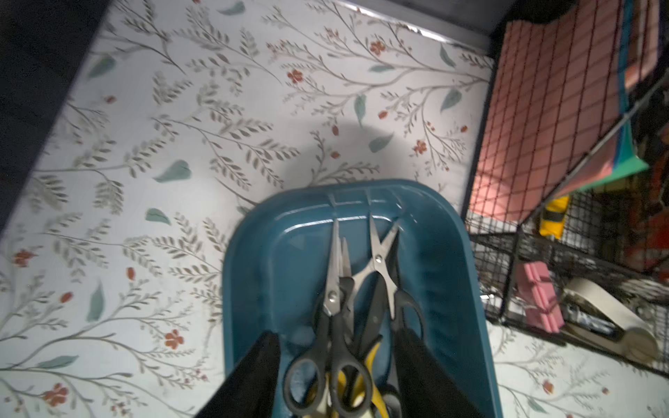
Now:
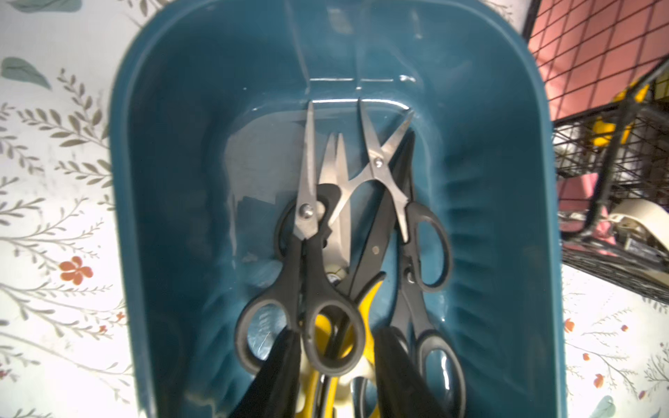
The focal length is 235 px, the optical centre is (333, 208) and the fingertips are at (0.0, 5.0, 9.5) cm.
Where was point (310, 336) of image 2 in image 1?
[335, 387]
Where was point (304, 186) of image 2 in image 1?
[331, 279]
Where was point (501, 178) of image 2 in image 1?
[452, 277]
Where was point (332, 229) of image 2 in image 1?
[349, 309]
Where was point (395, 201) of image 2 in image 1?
[387, 288]
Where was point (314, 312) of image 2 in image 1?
[337, 370]
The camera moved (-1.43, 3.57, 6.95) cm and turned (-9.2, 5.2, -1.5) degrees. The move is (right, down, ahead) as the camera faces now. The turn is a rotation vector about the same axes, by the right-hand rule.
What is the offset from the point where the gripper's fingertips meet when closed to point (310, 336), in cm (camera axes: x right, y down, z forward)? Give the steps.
In image 1: (335, 387)
Lens distortion: small
Corrected for the turn = (335, 387) rotated by (9.2, -5.2, 1.5) degrees = (311, 334)
Shift in y = 334 - 336 = -2 px, too small to triangulate
Estimated depth ≈ 10.4 cm
Right of the camera ≈ -1.0 cm
Down from the camera ≈ 5.3 cm
Offset = (right, down, depth) - fingertips = (-1.0, 5.3, 10.4) - (0.0, 5.0, 9.5) = (-1.0, 0.3, 0.9) cm
Is that point where the fingertips would close? maybe
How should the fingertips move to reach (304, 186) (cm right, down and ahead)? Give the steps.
In image 1: (331, 279)
Lens distortion: small, but non-square pixels can throw off triangulation
Estimated depth ≈ 12.7 cm
Right of the camera = (x - centre x) × depth / focal length = (304 - 333) × 12.7 / 235 = -1.6 cm
Down from the camera = (y - centre y) × depth / focal length = (186 - 208) × 12.7 / 235 = -1.2 cm
Offset = (right, down, depth) - fingertips = (-1.6, -1.2, 12.7) - (0.0, 5.0, 9.5) = (-1.6, -6.2, 3.2) cm
Is that point where the fingertips would close? no
